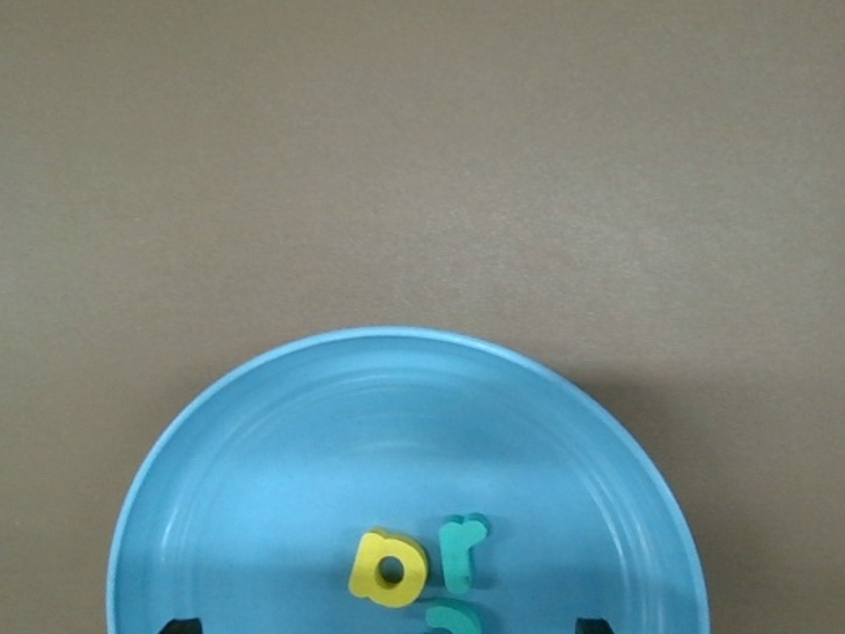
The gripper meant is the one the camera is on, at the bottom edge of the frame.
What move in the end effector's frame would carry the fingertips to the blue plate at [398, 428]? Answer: left 0.1 centimeters; up 4.6 centimeters; forward 5.7 centimeters
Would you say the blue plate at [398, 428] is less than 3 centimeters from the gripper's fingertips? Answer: no
